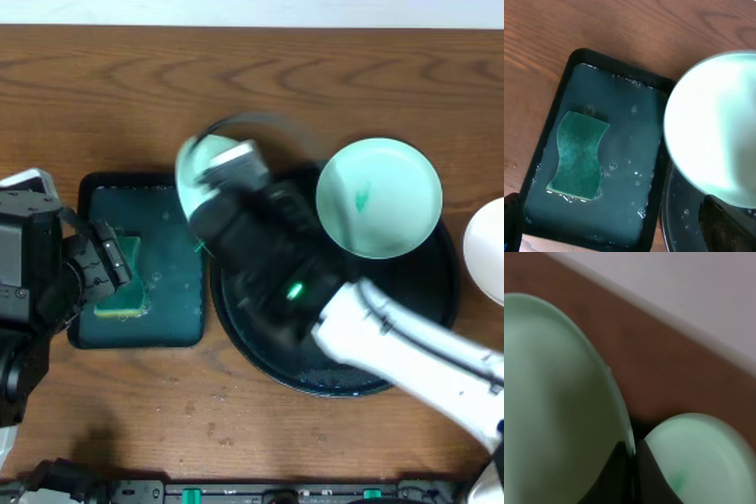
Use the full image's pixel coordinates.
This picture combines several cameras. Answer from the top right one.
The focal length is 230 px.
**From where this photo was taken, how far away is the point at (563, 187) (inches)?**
Looks like 11.7 inches.

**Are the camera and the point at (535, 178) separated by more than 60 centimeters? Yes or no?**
no

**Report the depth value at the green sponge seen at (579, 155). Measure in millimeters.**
Roughly 314 millimeters from the viewpoint.

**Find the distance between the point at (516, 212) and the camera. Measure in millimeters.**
87 millimeters, roughly.

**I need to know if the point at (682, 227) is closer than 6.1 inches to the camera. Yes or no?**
no

